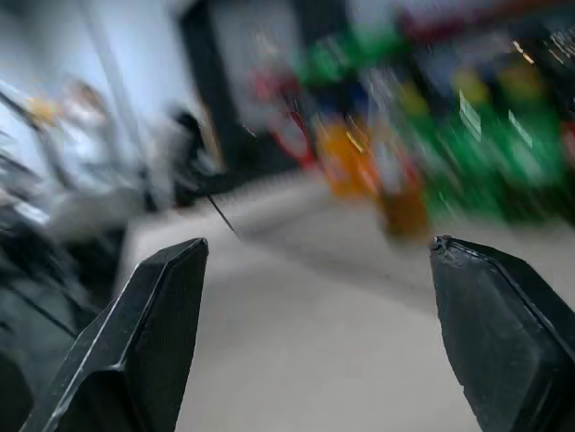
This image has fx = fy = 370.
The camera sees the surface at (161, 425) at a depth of seven centimetres.
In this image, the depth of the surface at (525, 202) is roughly thirty-six centimetres.
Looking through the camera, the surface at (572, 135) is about thirty-two centimetres away.
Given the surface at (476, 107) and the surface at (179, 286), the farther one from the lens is the surface at (476, 107).
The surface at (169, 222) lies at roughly seventy-eight centimetres from the camera.
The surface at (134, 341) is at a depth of six centimetres.
